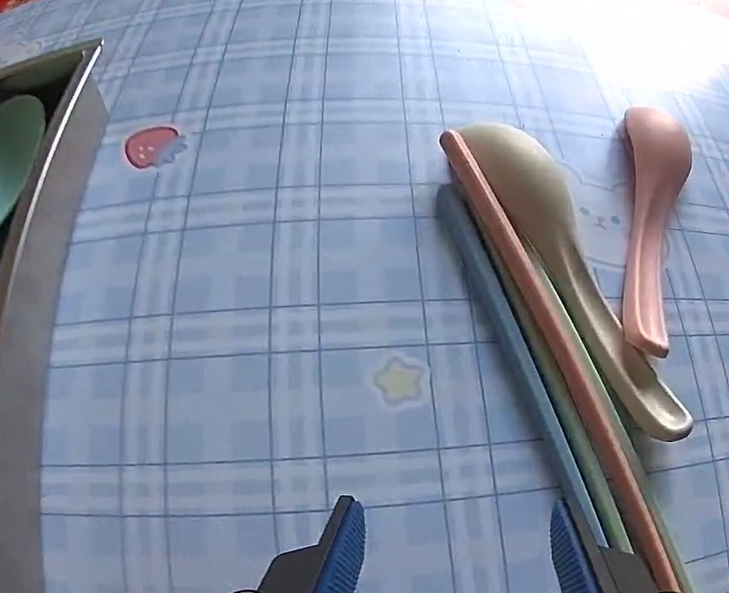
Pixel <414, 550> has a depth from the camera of 13.8 centimeters.
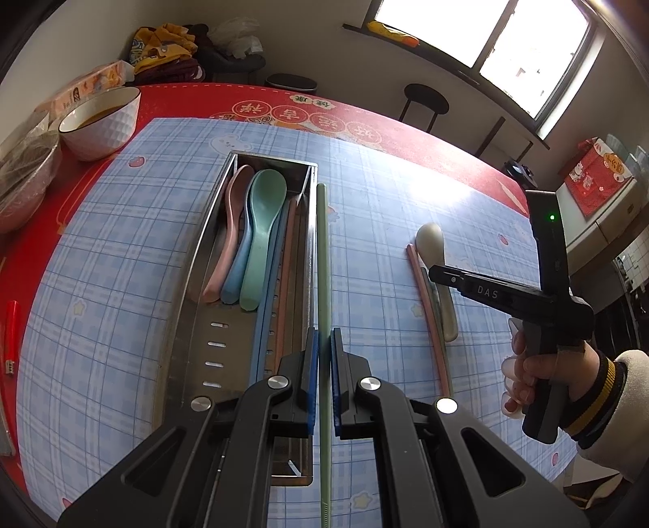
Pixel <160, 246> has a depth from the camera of 20.2 centimeters.
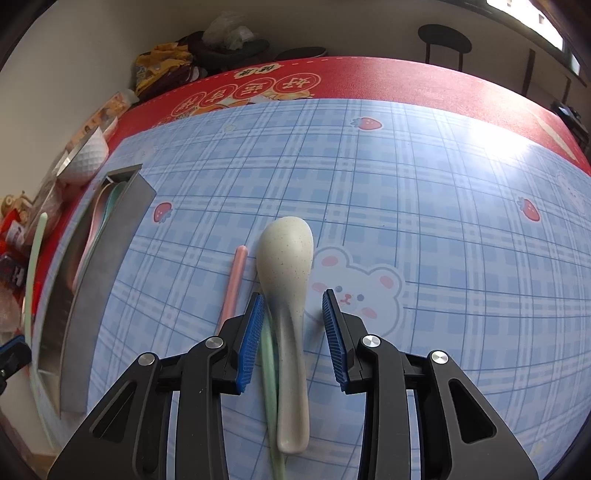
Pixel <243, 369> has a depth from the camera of 7.0 centimeters.
